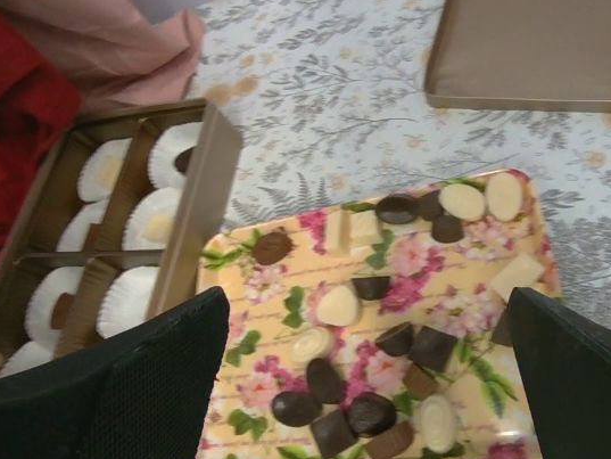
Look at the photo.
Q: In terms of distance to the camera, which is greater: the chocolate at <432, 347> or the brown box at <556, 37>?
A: the brown box
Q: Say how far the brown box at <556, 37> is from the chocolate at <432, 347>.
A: 0.31 metres
